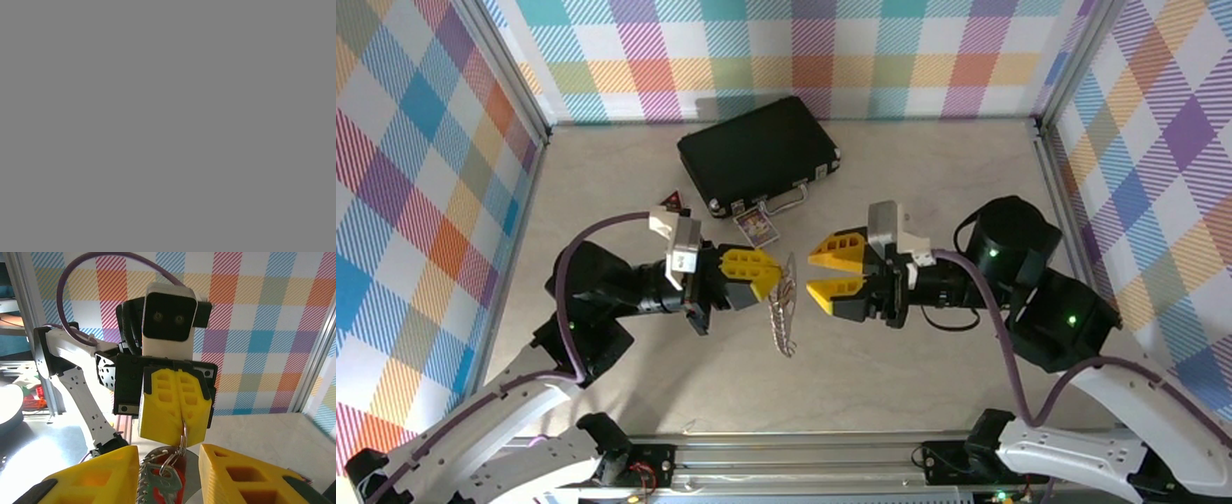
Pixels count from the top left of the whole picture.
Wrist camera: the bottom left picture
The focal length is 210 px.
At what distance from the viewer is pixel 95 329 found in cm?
68.6

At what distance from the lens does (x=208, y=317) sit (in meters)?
0.182

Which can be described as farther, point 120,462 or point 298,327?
point 298,327

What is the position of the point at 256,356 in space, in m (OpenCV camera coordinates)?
(0.351, -0.085, 0.789)

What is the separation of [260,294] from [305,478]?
1.898ft

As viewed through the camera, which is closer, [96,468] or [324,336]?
[96,468]

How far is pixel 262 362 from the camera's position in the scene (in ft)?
2.642

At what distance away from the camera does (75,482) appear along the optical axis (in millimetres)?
64

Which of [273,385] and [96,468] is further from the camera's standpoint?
[273,385]

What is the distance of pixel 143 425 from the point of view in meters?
0.144

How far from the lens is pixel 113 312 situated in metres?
0.665

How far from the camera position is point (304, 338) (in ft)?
2.538

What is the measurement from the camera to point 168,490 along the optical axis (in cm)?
12.9

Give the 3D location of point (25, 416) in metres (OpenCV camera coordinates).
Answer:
(-0.539, 0.144, 0.789)

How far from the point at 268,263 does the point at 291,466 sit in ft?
2.064

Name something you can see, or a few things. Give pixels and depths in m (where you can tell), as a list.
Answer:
- red plastic tag (180, 466): 0.125 m
- silver metal oval keyring (182, 442)

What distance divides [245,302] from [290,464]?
0.538 m

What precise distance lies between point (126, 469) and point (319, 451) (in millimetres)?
837
